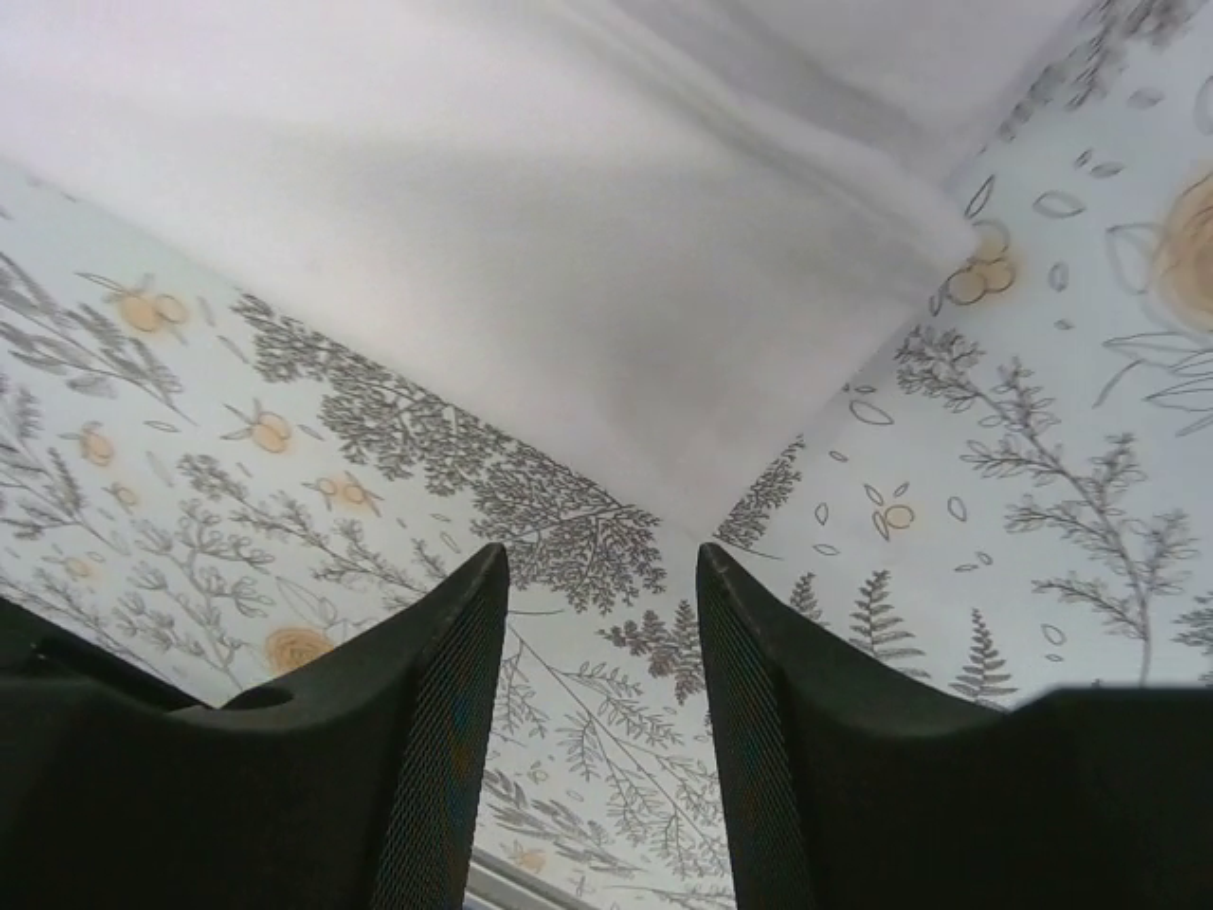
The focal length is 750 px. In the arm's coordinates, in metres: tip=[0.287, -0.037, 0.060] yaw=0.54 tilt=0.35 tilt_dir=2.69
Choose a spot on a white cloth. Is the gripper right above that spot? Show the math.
White cloth: at (571, 249)
Spot straight below the gripper: (643, 424)
Gap right in the image ≈ -0.019 m
Gap up in the image ≈ 0.045 m
Image right, in the arm's axes = (cos(yaw), sin(yaw)) = (cos(0.54), sin(0.54)) = (0.858, 0.514)
Image up, in the arm's axes = (-sin(yaw), cos(yaw)) = (-0.514, 0.858)
Move = gap right × image right + gap up × image up = -0.019 × (0.858, 0.514) + 0.045 × (-0.514, 0.858) = (-0.039, 0.029) m
Target = tip + move = (0.287, -0.037) + (-0.039, 0.029) = (0.248, -0.008) m
Distance to move = √((-0.039)² + 0.029²) = 0.049 m
Lined up (within 0.02 m)? 0.049 ≥ 0.02, so no
